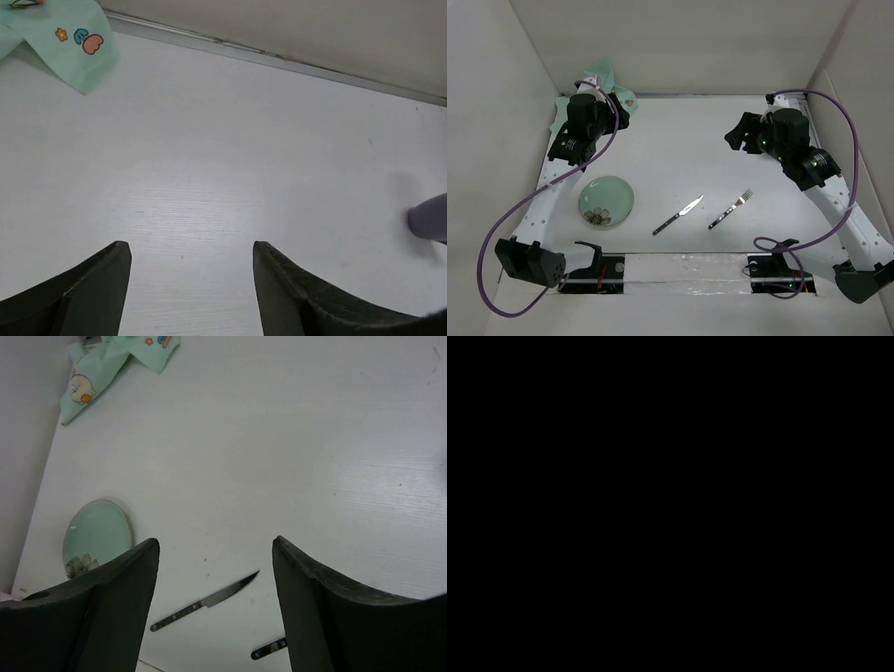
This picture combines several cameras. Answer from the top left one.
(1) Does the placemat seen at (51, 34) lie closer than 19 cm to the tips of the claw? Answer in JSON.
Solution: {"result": false}
